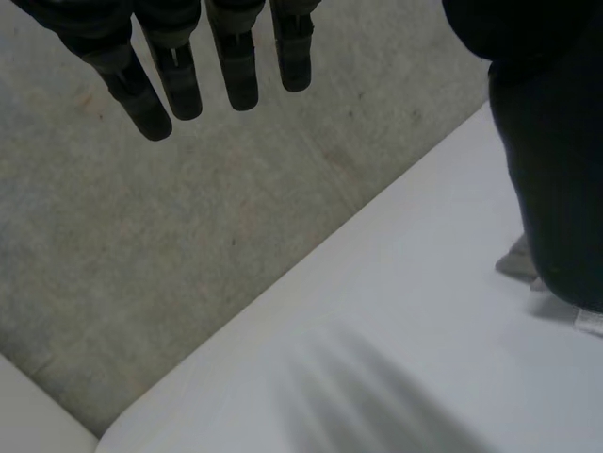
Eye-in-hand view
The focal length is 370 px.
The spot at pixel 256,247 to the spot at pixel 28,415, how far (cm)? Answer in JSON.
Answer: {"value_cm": 38.8}
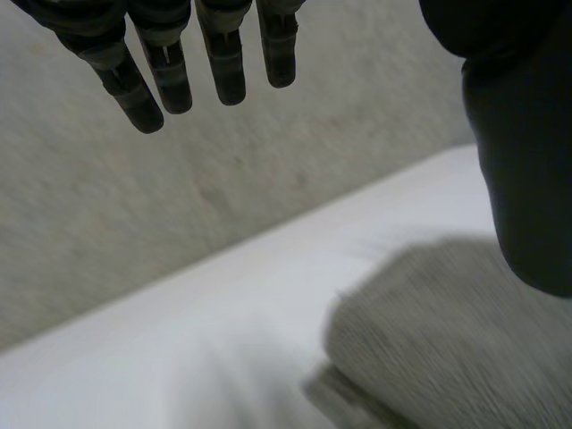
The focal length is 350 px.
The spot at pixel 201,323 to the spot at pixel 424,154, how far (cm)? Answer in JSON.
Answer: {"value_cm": 67.7}
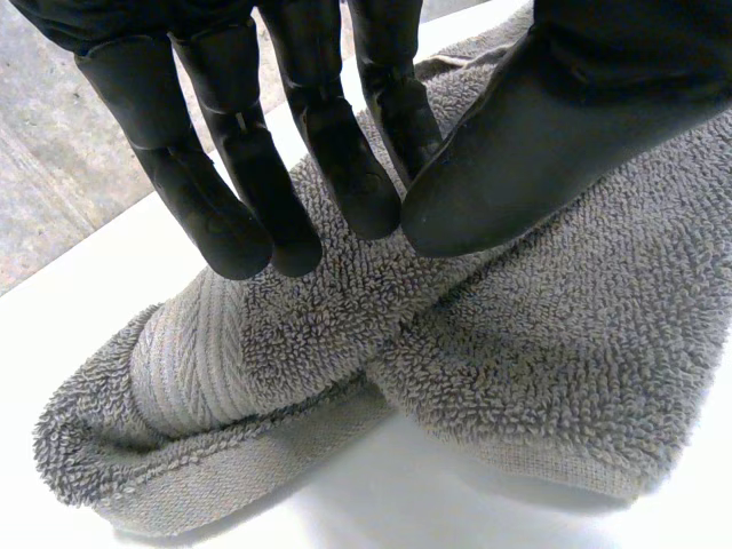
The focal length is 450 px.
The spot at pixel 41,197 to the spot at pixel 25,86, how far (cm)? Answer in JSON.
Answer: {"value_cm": 13.5}
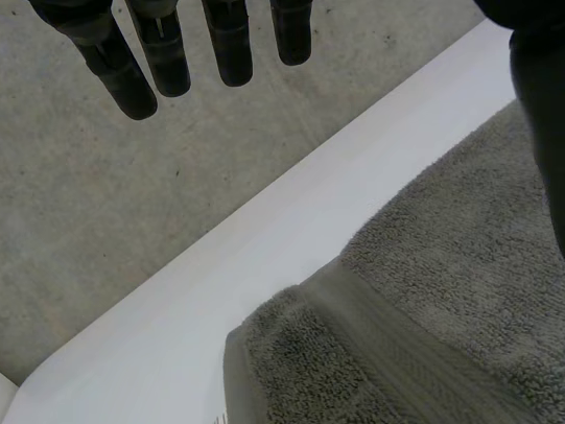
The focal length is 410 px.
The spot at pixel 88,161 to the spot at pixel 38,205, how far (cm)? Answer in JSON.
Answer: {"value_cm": 8.8}
